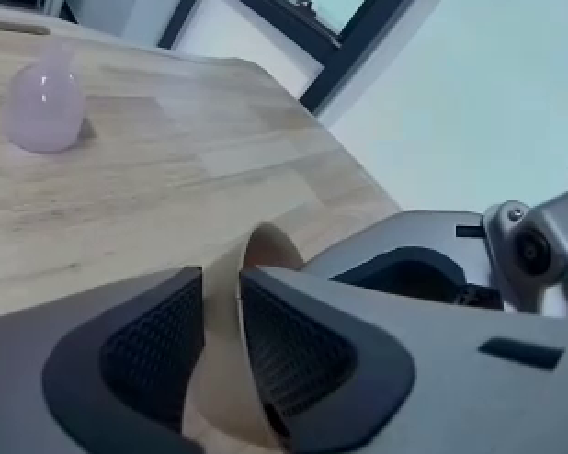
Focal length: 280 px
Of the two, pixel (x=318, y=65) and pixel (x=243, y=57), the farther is pixel (x=243, y=57).
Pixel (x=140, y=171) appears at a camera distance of 256 millimeters.
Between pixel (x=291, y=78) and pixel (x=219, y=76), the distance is 621 millimeters.
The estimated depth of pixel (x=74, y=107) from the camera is 187 millimeters.
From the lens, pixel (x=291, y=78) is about 1045 millimeters away.
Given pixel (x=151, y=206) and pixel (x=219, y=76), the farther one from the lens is pixel (x=219, y=76).
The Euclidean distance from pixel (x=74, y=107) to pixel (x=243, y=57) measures 1151 millimeters.
